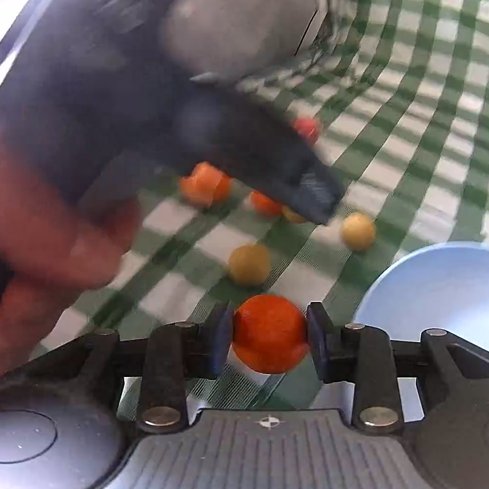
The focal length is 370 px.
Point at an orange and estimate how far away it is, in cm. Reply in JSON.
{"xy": [270, 328], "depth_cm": 12.2}
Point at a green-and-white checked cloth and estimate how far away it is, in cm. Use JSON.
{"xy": [486, 90], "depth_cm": 44.9}
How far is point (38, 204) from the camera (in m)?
0.077
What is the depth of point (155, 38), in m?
0.074
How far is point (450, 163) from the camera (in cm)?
36.1
